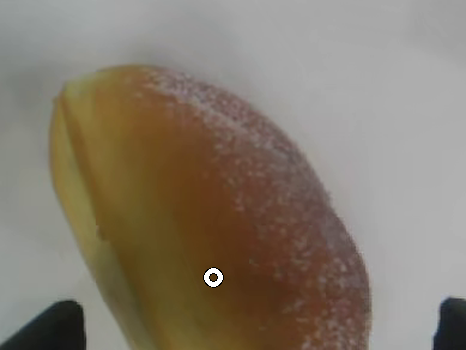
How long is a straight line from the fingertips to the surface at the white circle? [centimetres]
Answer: 1.6
